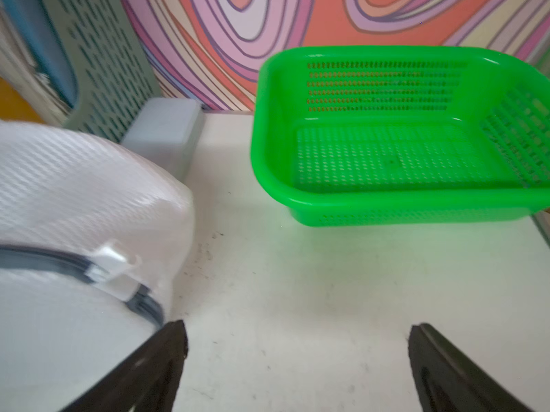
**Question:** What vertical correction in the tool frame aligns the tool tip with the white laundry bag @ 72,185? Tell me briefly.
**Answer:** 22 mm up relative to the gripper axis.

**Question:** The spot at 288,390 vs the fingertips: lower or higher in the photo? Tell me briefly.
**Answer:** In the photo, the spot at 288,390 appears lower than the fingertips.

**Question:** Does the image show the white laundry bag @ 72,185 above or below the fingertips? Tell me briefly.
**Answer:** In the image, the white laundry bag @ 72,185 is above the fingertips.

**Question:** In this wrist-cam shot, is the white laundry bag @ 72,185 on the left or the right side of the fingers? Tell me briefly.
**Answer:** Easy: left.

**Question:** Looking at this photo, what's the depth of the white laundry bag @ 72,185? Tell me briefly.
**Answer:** Roughly 176 mm.

